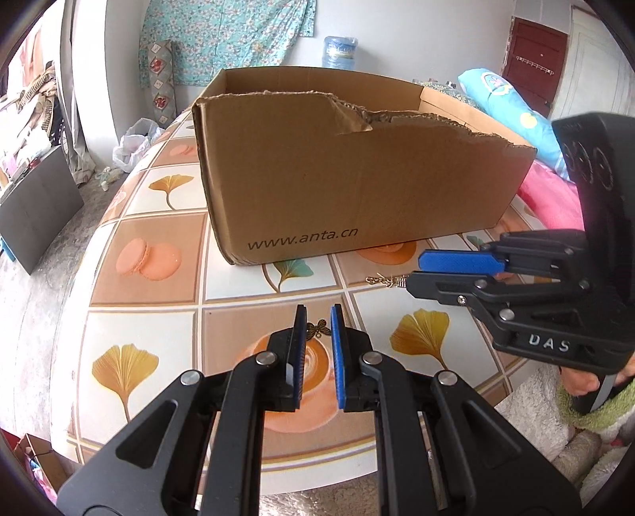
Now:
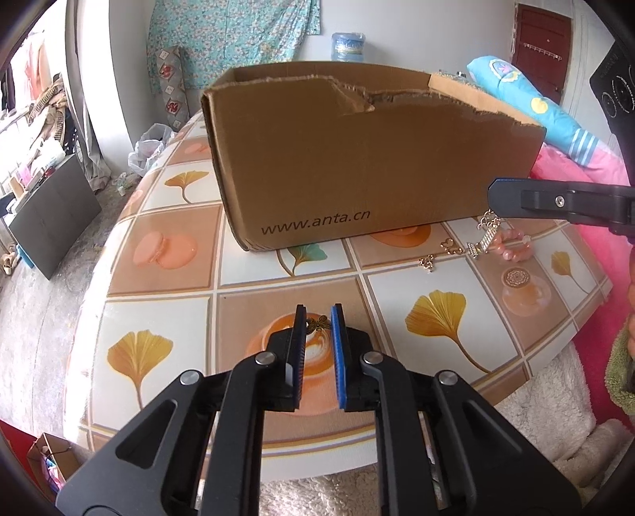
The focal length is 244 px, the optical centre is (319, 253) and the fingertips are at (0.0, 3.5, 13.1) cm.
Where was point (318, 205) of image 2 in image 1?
[306, 221]
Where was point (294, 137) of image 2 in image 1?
[287, 151]
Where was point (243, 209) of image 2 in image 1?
[230, 224]
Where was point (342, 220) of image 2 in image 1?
[330, 237]
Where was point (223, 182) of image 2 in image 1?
[211, 195]
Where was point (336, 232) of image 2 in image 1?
[323, 249]
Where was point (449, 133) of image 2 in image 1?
[443, 154]
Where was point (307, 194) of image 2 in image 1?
[296, 210]
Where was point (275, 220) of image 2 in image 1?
[262, 235]
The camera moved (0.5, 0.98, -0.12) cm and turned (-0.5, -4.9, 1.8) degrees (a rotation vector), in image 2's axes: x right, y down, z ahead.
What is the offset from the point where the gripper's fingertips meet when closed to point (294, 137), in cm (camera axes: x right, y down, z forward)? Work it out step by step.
Same point in image 1: (287, 151)
Lens distortion: too large to triangulate
Depth by eye ≈ 11.3 cm
Right of the camera ≈ -1.2 cm
Down from the camera ≈ -5.9 cm
From the fingertips = (right, down, depth) − fingertips = (-1.2, -5.9, 11.3) − (0.0, 3.5, 13.1) = (-1.2, -9.4, -1.8) cm
Is that point where the fingertips would close? no
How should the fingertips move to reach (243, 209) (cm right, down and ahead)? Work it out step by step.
Same point in image 1: (230, 224)
Lens distortion: small
With the camera's turn undone = (230, 224) rotated by (0.5, 4.9, -1.8) degrees = (252, 225)
Disparity in y = 225 − 209 = 16 px
Pixels from centre = 225 − 253 = -28 px
Depth = (focal length × move down − pixels from centre × move ahead) / disparity = (244 × 0.98 − (-28) × (-0.12)) / 16 = (239.12 − 3.36) / 16 = 235.76 / 16 = 14.7 cm
Right of the camera ≈ -4.8 cm
Down from the camera ≈ -2.8 cm
From the fingertips = (right, down, depth) − fingertips = (-4.8, -2.8, 14.7) − (0.0, 3.5, 13.1) = (-4.8, -6.3, 1.6) cm
Is that point where the fingertips would close? no
